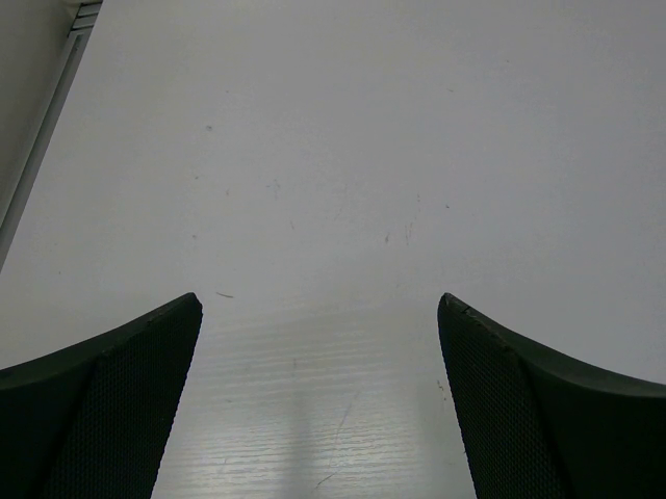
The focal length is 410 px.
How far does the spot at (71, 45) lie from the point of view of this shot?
Close to 478mm.
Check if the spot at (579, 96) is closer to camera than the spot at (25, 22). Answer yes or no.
yes
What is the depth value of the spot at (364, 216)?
285mm, roughly.
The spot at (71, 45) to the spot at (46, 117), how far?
Looks like 136mm.
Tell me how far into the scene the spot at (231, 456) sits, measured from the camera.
Somewhere near 216mm.
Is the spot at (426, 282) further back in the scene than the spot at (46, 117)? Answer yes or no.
no
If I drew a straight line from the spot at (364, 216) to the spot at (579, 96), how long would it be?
Approximately 205mm.
